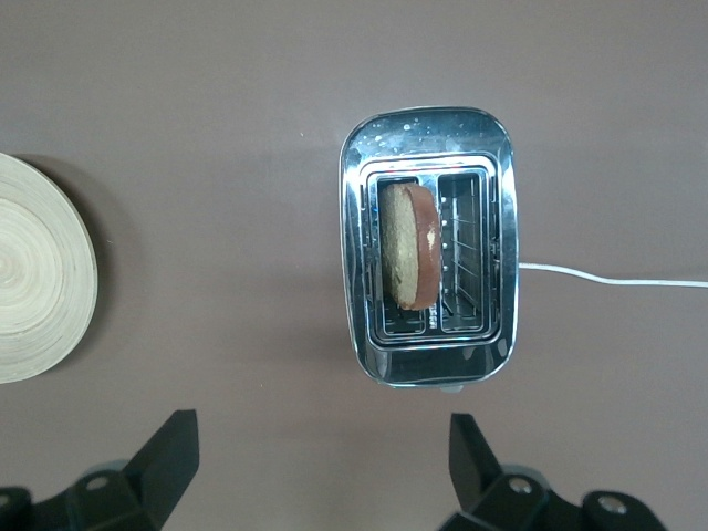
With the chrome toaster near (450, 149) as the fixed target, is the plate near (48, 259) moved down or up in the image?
up
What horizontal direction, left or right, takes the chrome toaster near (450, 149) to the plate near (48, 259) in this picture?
left
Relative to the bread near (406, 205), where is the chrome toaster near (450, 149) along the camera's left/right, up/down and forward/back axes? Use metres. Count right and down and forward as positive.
(+0.039, -0.049, +0.017)
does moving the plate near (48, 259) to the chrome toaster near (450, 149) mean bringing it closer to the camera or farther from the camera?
closer
